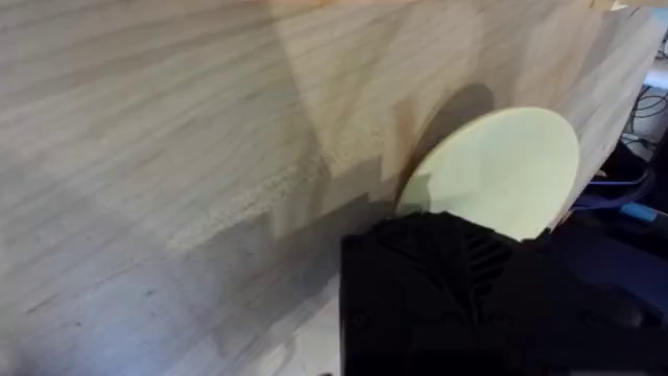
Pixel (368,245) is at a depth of 16 centimetres.
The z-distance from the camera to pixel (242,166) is 12 centimetres.
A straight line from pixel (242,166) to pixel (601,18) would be 37 centimetres long.
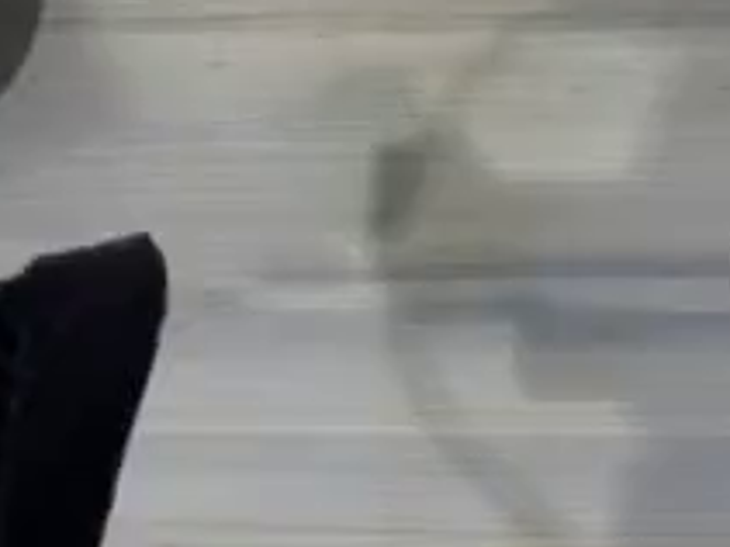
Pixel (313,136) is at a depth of 45 centimetres.
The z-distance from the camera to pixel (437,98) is 45 centimetres.
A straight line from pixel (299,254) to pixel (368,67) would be 7 centimetres long.
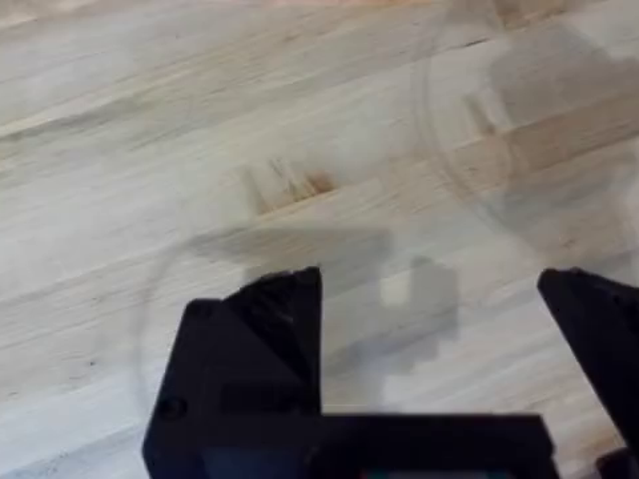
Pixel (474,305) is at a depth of 45 centimetres.
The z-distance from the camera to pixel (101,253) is 42 centimetres.
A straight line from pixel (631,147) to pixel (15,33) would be 58 centimetres long.
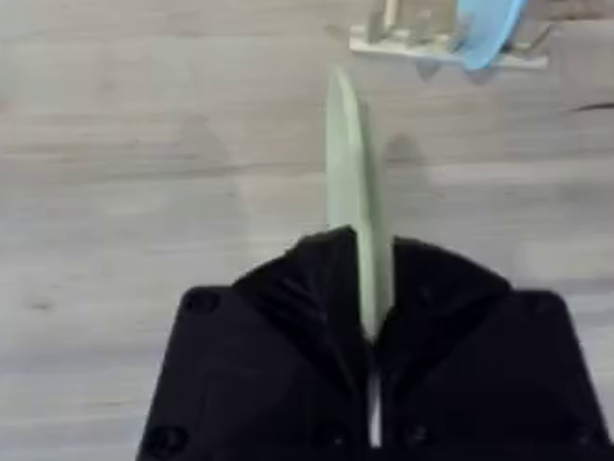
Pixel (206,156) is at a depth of 44 centimetres.
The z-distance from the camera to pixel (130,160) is 44 centimetres.
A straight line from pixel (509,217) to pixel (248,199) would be 17 centimetres long.
